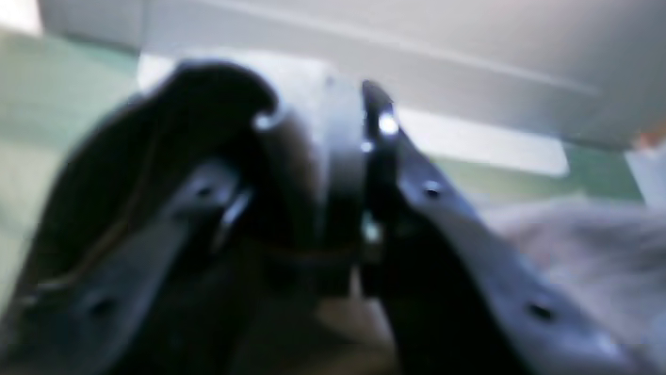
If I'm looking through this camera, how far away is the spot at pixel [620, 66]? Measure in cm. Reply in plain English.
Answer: The spot at pixel [620, 66] has a depth from the camera of 59.3 cm.
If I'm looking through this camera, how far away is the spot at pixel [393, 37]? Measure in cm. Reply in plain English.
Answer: The spot at pixel [393, 37] has a depth from the camera of 54.3 cm.
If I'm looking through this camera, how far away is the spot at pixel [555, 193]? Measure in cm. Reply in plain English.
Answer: The spot at pixel [555, 193] has a depth from the camera of 66.1 cm.
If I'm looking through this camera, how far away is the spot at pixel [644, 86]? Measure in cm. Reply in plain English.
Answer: The spot at pixel [644, 86] has a depth from the camera of 62.4 cm.
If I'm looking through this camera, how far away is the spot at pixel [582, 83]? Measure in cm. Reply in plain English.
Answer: The spot at pixel [582, 83] has a depth from the camera of 61.6 cm.
